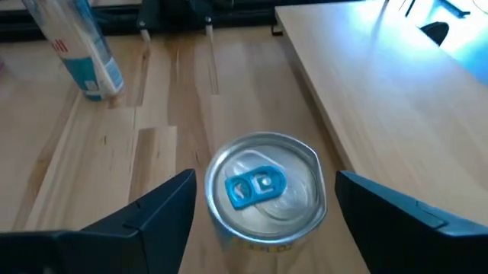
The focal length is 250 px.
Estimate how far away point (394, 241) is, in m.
0.07
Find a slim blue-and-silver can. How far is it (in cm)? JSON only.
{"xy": [63, 17], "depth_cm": 23.9}
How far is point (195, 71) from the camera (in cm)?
36.3
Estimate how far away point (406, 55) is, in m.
0.32
